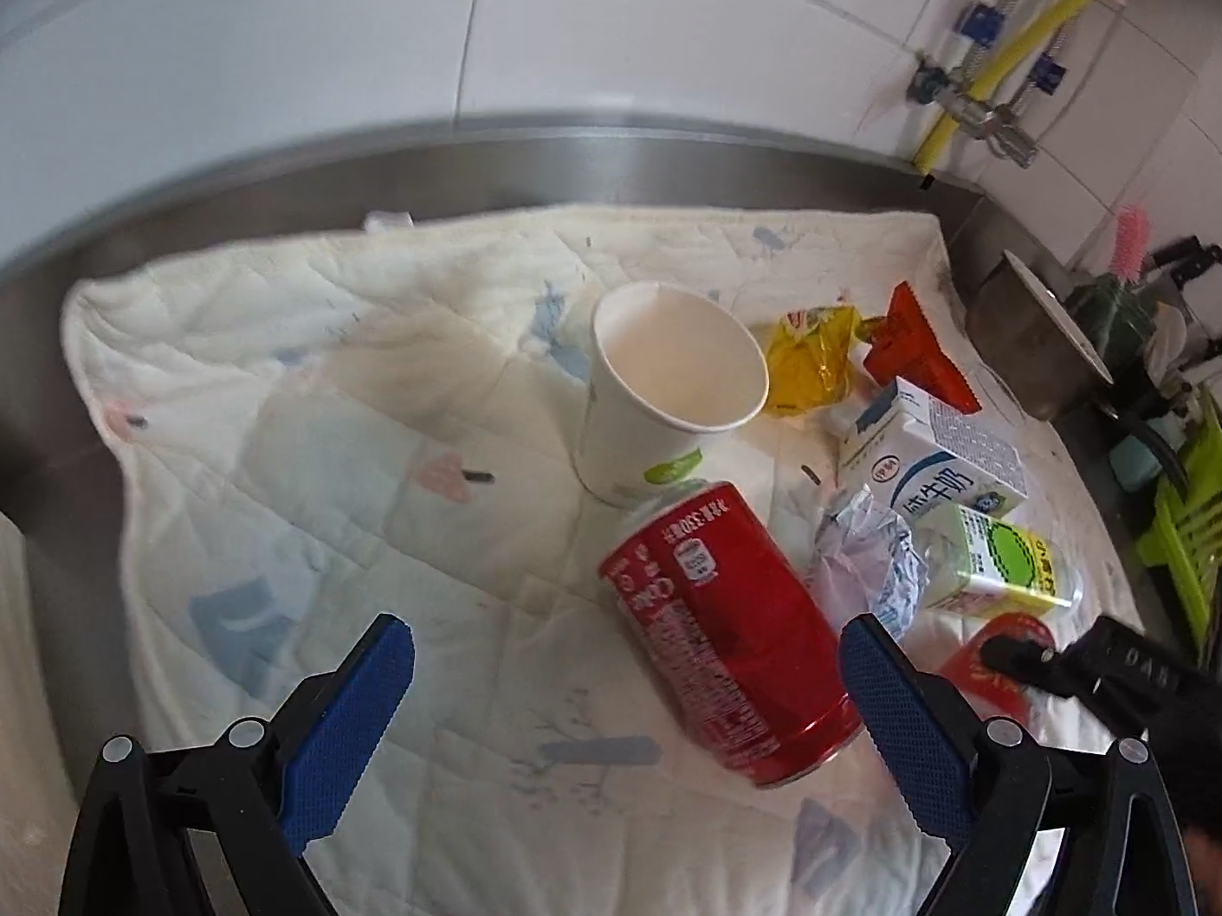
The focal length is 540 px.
the red soda can at <720, 611> grip opening: 59 millimeters
the yellow wrapper at <807, 353>/the white quilted cloth closer to camera: The white quilted cloth
